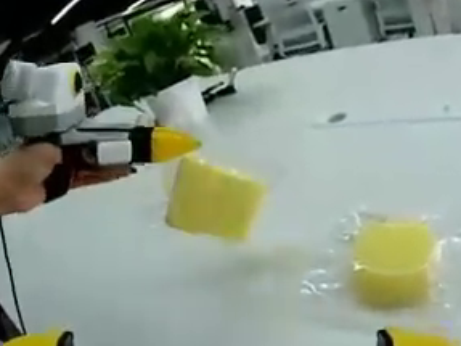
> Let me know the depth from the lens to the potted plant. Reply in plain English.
The potted plant lies at roughly 73.1 centimeters from the camera.
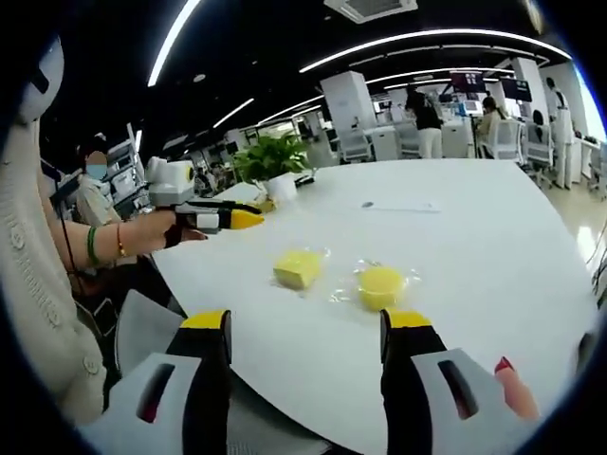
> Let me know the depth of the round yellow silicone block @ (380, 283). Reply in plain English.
The round yellow silicone block @ (380, 283) lies at roughly 29.4 centimeters from the camera.
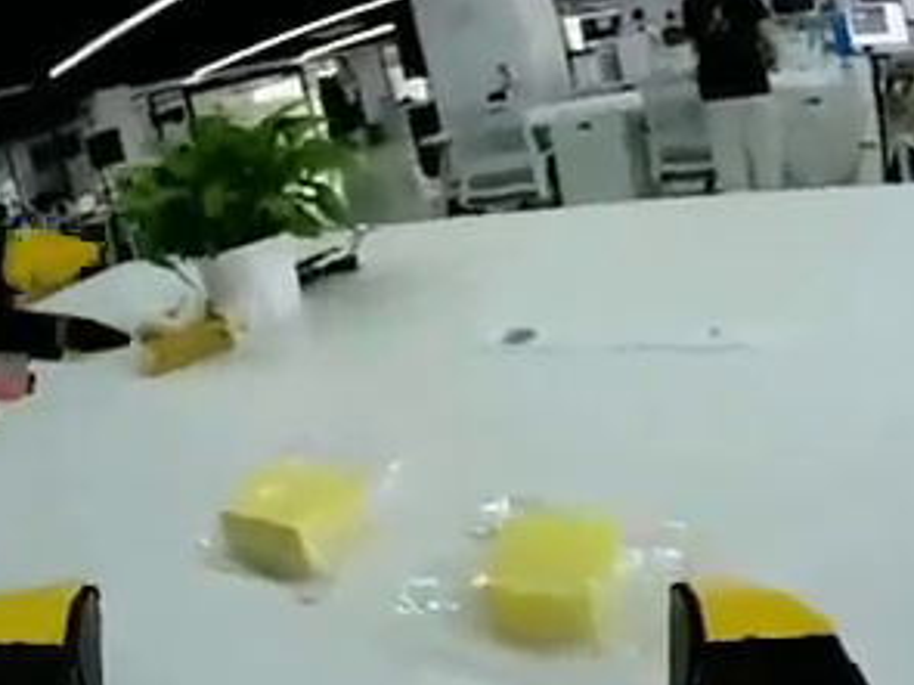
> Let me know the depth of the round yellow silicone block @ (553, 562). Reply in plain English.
The round yellow silicone block @ (553, 562) lies at roughly 31.4 centimeters from the camera.
